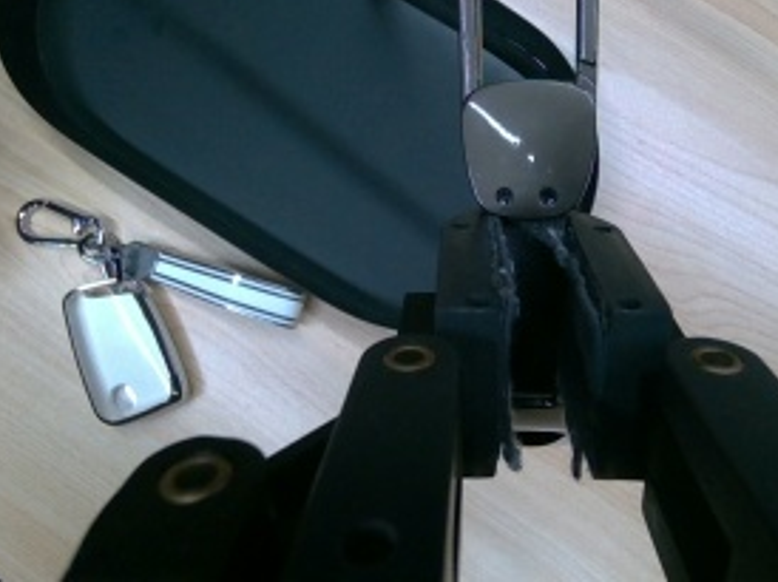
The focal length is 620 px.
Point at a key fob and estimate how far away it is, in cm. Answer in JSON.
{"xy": [132, 373], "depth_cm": 28.0}
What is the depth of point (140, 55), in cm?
30.2
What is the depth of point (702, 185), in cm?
30.1
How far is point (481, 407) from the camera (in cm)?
7.7
